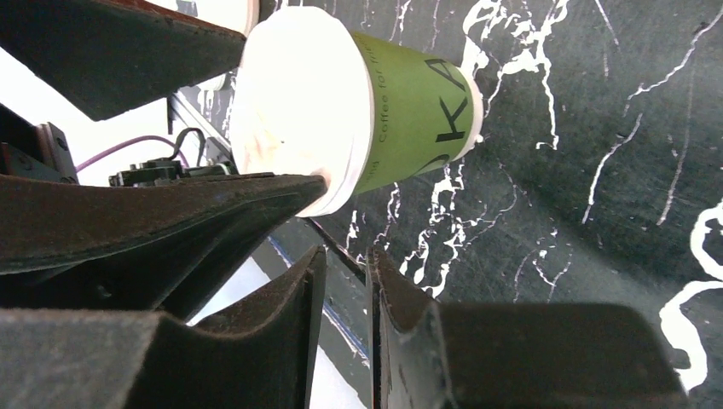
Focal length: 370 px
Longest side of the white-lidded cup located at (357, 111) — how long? 4.5 in
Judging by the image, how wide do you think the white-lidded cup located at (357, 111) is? 3.2 in
